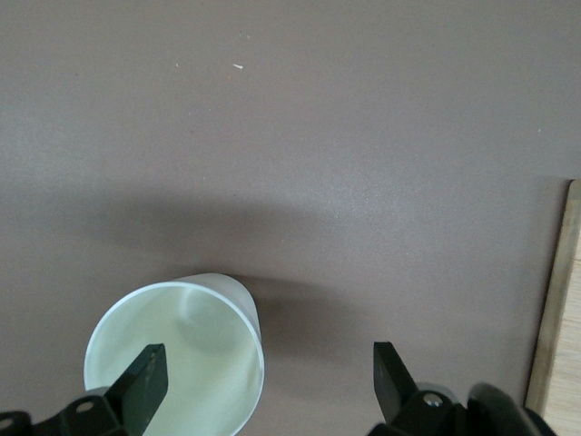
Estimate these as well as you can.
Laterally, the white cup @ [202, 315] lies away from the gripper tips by 47 mm to the left.
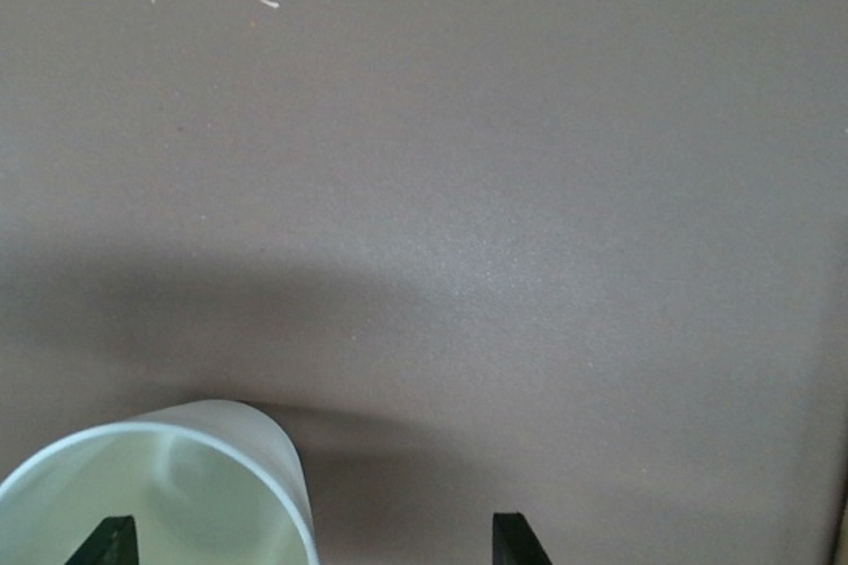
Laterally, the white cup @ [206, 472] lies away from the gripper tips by 39 mm to the left.
